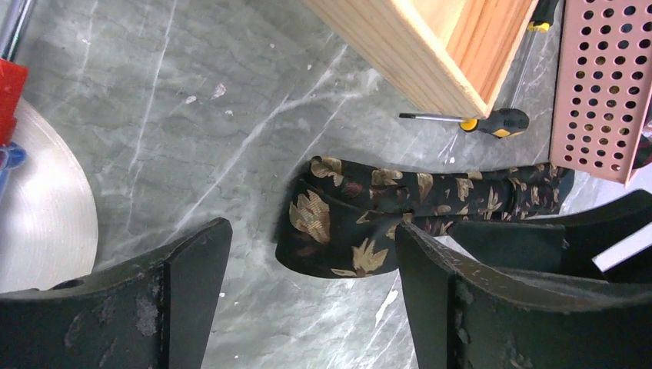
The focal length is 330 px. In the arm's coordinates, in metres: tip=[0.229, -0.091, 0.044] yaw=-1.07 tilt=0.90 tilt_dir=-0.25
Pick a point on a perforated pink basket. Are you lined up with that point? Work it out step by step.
Perforated pink basket: at (605, 53)
Spot straight below the gripper: (283, 211)
Error right in the image ≈ 0.355 m
Error up in the image ≈ 0.099 m
Image right, in the arm's axes = (cos(yaw), sin(yaw)) = (cos(-1.07), sin(-1.07)) = (0.480, -0.877)
Image up, in the arm's axes = (-sin(yaw), cos(yaw)) = (0.877, 0.480)
Move = error right · image right + error up · image up = 0.355 · (0.480, -0.877) + 0.099 · (0.877, 0.480) = (0.257, -0.264) m
Target = tip + move = (0.229, -0.091) + (0.257, -0.264) = (0.486, -0.355) m
Length of the move = √(0.257² + (-0.264)²) = 0.368 m
Lined up (within 0.02 m)? 0.368 ≥ 0.02, so no
